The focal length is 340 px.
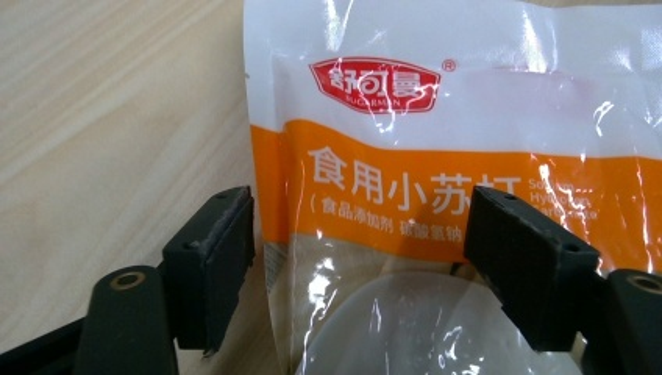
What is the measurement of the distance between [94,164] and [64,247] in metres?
0.029

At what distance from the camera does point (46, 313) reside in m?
0.101

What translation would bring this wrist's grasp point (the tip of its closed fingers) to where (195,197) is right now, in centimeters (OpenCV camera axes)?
(-5.7, -0.3, 0.6)

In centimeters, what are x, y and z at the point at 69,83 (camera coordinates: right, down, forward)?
(-9.6, -3.8, 12.4)

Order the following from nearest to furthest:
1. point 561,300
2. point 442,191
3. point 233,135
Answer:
point 561,300 < point 442,191 < point 233,135

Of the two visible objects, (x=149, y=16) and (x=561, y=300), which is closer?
(x=561, y=300)

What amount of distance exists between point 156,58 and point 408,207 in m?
0.113

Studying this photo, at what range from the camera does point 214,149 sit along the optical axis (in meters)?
0.124

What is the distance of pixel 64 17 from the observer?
132mm

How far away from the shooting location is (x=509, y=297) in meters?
0.076

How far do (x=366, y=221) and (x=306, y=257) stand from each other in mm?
18

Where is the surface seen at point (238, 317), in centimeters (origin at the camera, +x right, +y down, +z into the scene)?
(-2.9, 4.2, 10.8)

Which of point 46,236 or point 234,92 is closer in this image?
point 46,236

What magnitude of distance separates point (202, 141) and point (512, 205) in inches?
4.06

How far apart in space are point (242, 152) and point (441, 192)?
72 mm

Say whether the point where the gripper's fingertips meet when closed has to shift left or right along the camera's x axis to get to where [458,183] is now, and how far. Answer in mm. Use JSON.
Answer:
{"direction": "right", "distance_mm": 26}

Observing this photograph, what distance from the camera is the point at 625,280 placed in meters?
0.061

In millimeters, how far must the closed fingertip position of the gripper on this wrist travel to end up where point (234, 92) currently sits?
68

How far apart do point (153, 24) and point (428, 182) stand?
12.6cm

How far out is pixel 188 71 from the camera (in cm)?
13.2

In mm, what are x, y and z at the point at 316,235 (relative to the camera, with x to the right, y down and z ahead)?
(-3, 12, 86)

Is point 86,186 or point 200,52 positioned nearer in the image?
point 86,186

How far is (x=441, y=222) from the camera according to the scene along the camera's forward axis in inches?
3.70

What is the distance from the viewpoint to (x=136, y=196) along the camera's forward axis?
0.115 meters

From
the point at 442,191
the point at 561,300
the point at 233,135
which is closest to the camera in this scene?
the point at 561,300

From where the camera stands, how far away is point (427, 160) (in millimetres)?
98

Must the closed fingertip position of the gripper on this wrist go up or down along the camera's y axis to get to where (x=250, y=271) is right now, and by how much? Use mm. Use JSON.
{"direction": "down", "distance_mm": 18}
